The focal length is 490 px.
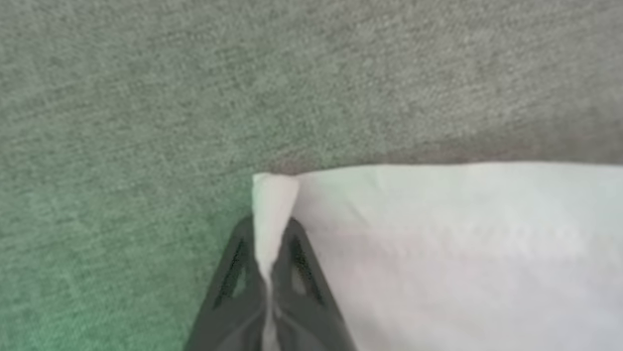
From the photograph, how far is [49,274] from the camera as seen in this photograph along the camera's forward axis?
0.094 m

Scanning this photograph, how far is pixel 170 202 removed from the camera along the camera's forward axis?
9.5cm

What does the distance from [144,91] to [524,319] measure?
86 millimetres

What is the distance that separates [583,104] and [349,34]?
0.052m

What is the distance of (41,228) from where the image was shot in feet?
0.305

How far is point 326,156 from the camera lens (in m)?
0.098

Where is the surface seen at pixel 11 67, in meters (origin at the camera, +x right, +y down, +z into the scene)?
(-0.060, -0.021, 0.089)

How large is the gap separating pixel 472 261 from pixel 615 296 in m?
0.030

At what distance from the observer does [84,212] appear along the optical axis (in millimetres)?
94

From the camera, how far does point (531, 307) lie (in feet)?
0.311

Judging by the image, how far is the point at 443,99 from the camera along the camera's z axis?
10.0 centimetres

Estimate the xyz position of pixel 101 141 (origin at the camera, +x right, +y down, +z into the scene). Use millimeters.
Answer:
(-43, -7, 92)

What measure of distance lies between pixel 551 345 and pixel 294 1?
0.083 metres

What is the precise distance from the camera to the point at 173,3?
0.300 ft
